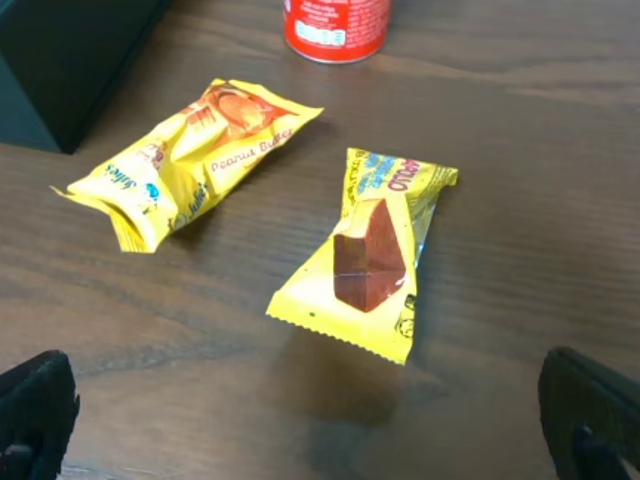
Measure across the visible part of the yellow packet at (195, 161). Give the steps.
Real size: about 4.5 cm
Edge pixels: (168, 119), (221, 199)
Size in the image = sqrt((221 - 168)^2 + (199 - 119)^2) = 96 px
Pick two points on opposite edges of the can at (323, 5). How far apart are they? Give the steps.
Real size: about 6.2 cm
Edge pixels: (283, 5), (390, 5)
Size in the image = 390 - 283 = 107 px
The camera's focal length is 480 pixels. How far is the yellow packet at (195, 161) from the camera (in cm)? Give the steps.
Distance = focal length * real size / size in the image = 480 * 4.5 / 96 = 22.5 cm
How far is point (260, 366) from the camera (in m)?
0.197
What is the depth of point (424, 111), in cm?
27.7
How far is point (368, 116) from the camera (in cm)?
27.5
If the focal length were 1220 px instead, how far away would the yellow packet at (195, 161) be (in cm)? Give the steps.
Distance = focal length * real size / size in the image = 1220 * 4.5 / 96 = 57.2 cm
